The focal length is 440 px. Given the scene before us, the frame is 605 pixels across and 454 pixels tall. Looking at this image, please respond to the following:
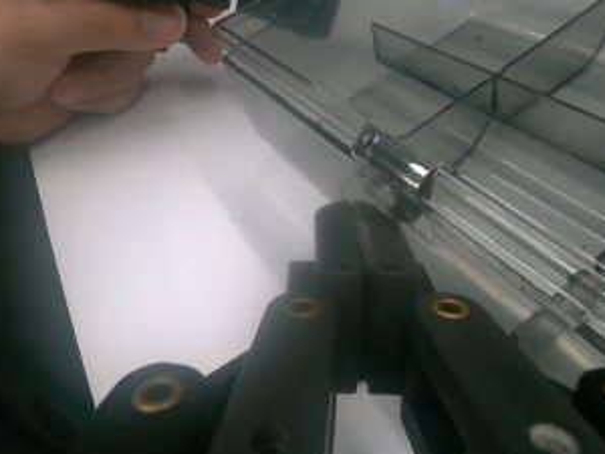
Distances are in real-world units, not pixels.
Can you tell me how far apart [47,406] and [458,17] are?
0.833 feet

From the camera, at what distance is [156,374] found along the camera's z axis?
62 millimetres

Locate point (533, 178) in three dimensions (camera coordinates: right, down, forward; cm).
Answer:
(7.3, -1.5, 13.6)

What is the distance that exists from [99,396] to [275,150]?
105mm

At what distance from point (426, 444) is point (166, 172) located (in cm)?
15.9

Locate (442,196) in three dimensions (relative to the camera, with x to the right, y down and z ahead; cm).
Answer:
(2.7, -0.6, 8.3)

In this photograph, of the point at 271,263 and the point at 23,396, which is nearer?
the point at 271,263

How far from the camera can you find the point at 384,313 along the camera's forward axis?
0.255 ft

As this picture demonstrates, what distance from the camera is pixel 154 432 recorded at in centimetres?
5.1

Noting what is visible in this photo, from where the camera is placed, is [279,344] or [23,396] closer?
[279,344]

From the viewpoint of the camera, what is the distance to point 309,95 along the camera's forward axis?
0.357 ft

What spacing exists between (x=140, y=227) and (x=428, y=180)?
5.01 inches

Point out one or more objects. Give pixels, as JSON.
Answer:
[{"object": "clear latch", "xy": [394, 170]}, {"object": "box", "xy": [585, 144]}]

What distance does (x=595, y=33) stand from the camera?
0.16 metres

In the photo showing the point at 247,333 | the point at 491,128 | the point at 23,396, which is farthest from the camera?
the point at 23,396

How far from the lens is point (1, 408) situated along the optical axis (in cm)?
19.9

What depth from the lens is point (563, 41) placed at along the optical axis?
150 millimetres

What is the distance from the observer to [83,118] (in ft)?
0.79
